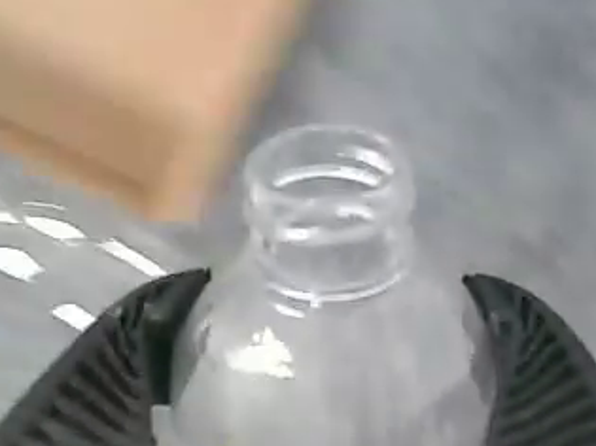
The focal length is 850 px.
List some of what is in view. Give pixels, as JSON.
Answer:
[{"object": "clear bottle", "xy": [328, 212]}]

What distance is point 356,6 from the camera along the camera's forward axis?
0.279 m

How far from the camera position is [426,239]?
28.2 centimetres

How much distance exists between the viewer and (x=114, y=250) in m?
0.274

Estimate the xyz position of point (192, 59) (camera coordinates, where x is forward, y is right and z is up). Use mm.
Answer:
(271, -34, 52)

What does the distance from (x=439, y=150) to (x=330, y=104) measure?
41mm

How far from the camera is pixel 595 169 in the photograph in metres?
0.291

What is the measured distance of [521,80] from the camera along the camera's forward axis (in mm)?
291

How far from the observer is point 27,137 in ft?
0.877

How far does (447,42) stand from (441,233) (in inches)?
2.59

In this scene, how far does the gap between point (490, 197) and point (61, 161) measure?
139 millimetres

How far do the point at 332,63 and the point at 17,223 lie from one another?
0.109m

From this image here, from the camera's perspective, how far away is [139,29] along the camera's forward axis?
0.883ft

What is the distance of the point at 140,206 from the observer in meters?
0.273

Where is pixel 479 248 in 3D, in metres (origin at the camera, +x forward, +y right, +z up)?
(0.284, 0.061, -0.009)
